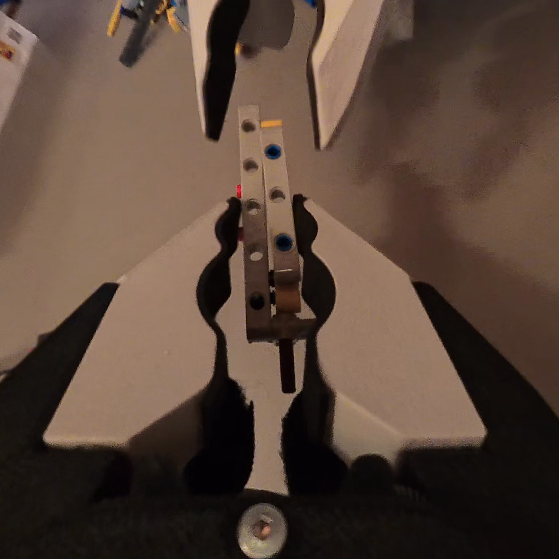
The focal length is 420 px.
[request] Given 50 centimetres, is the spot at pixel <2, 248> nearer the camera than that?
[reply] yes
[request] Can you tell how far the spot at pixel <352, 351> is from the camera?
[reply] Roughly 8.0 centimetres from the viewpoint.
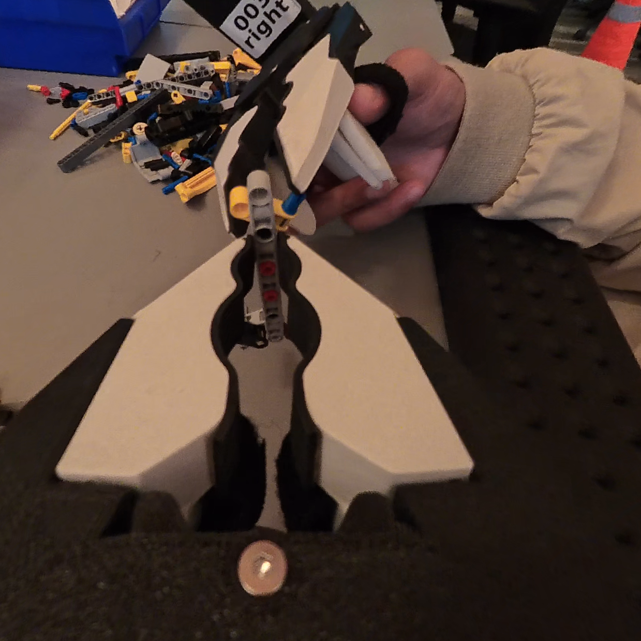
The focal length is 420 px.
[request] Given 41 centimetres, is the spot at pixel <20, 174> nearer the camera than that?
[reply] yes
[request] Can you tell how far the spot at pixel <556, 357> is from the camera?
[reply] Roughly 24.3 centimetres from the viewpoint.
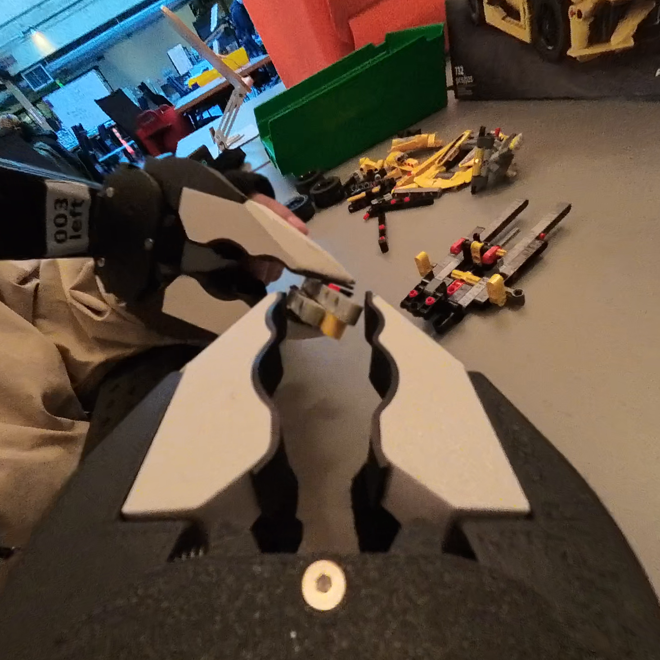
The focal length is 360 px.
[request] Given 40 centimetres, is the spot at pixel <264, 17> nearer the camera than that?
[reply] no
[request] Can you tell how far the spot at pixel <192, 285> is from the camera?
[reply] Roughly 19.2 centimetres from the viewpoint.
